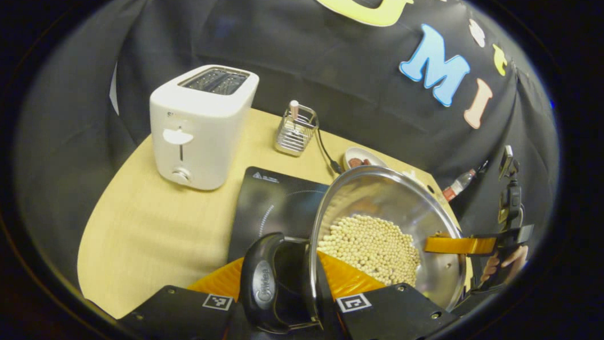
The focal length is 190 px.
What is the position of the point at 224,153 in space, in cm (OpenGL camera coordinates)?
(-10.9, 2.6, -24.0)

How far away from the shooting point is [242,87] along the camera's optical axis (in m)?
0.26

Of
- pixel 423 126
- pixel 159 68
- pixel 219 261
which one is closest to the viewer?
pixel 219 261

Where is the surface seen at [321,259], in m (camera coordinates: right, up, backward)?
(0.016, -0.075, -0.120)

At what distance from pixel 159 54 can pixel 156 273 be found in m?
0.67

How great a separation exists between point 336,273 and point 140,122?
824 mm

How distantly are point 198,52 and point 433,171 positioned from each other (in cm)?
127.2

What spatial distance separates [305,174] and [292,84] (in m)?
0.33

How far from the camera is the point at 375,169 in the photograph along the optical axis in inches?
9.31

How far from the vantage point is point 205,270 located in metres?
0.19

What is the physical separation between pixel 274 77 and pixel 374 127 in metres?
0.42

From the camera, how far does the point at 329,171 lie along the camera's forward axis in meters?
0.48

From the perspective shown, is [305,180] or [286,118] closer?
[305,180]

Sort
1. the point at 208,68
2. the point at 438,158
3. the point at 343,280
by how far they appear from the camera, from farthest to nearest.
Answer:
the point at 438,158
the point at 208,68
the point at 343,280

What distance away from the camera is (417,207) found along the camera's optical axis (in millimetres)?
264

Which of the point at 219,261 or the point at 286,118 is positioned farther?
the point at 286,118

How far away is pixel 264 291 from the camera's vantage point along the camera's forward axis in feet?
0.25

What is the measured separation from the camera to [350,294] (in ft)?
0.25

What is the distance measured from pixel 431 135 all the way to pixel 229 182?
876mm

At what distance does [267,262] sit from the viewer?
98mm

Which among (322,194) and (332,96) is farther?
(332,96)

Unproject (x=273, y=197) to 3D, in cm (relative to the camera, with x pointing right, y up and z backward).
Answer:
(-4.4, -4.8, -27.5)

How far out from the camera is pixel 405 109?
23.69 inches
